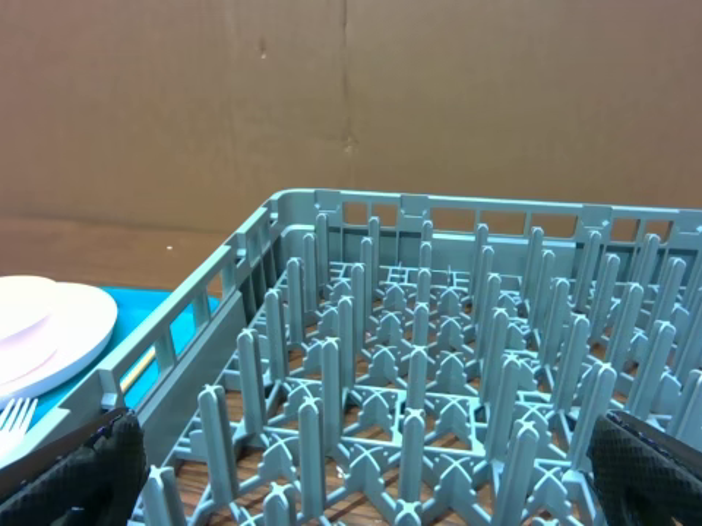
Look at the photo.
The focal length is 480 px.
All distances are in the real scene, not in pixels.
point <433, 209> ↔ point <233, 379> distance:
0.271 m
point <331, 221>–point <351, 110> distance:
0.154 m
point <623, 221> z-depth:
0.477 m
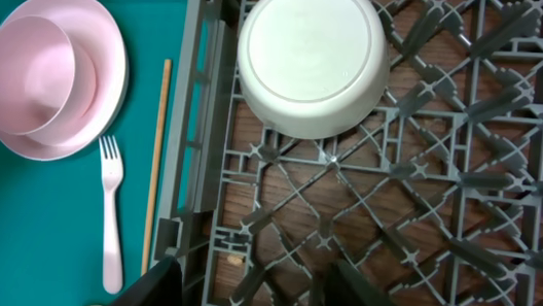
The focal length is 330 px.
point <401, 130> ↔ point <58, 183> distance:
0.358 m
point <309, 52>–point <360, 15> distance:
0.040 m
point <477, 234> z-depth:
0.268 m
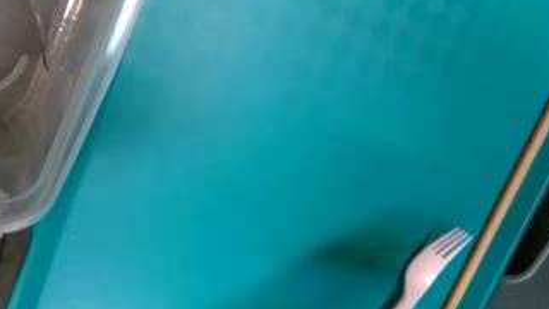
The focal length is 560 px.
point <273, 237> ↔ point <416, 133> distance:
0.108 m
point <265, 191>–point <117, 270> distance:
0.094 m
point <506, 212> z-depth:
0.390 m
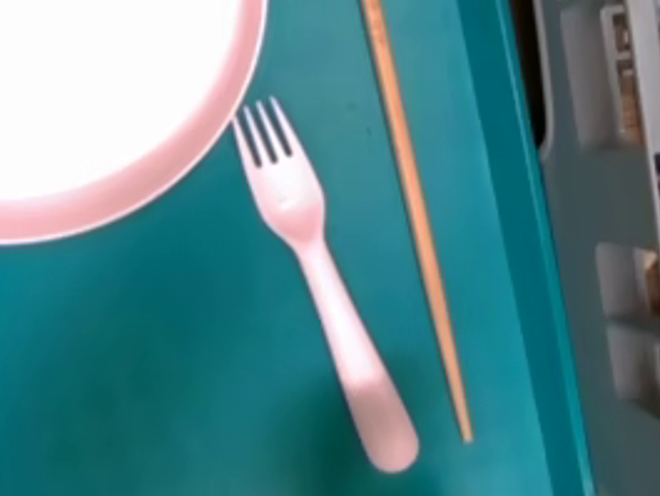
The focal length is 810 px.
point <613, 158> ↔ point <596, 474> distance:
0.150 m
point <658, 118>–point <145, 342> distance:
0.210 m
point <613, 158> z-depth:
0.266 m
